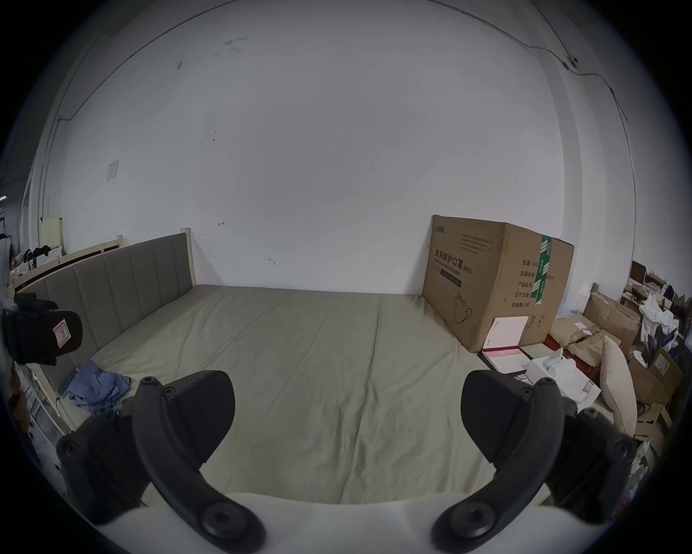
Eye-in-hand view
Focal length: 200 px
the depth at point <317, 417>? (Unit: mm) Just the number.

409

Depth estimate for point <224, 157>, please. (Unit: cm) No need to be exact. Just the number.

94

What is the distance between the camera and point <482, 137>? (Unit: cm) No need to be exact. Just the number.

91

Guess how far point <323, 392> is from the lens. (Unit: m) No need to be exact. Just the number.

0.49

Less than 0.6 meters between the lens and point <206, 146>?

No.

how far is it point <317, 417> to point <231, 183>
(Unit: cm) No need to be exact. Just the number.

121

